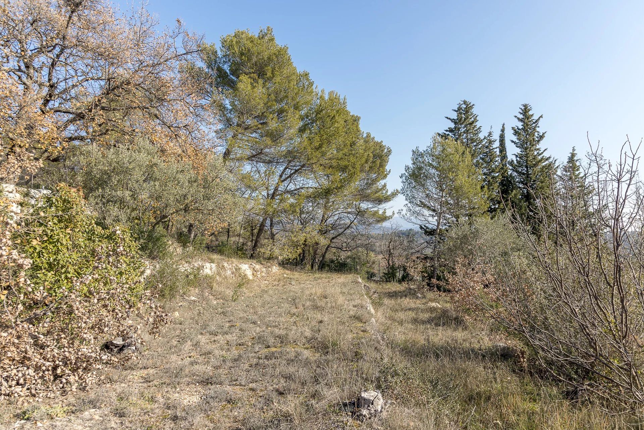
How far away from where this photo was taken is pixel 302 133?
14156 millimetres

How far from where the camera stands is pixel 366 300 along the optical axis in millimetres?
8719

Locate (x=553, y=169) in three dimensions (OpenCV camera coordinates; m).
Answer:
(2.47, -0.48, 2.91)

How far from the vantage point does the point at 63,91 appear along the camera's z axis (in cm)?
778

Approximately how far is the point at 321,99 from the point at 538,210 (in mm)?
13200

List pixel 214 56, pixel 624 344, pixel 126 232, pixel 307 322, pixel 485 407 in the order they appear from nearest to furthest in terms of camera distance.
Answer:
1. pixel 624 344
2. pixel 485 407
3. pixel 126 232
4. pixel 307 322
5. pixel 214 56

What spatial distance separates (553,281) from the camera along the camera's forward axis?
2688 mm

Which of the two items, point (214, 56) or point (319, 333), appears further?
point (214, 56)

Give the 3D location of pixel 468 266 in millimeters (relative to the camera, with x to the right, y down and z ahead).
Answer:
(5859, 2045, 10938)

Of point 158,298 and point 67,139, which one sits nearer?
point 158,298

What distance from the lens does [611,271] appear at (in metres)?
3.48

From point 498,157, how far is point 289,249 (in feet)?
62.3

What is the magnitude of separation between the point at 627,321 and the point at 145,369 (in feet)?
17.8

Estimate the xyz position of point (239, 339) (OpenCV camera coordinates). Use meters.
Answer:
(-1.54, 2.33, 5.09)

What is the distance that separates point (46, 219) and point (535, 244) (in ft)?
18.8

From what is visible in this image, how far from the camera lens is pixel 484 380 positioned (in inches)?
145

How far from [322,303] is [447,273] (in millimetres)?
7483

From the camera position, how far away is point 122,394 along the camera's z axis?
3082mm

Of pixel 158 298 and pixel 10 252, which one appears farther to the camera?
pixel 158 298

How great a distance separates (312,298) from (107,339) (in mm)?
5586

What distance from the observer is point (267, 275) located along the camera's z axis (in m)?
12.9

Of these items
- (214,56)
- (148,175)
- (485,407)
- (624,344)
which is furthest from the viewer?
(214,56)

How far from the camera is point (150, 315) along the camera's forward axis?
404cm
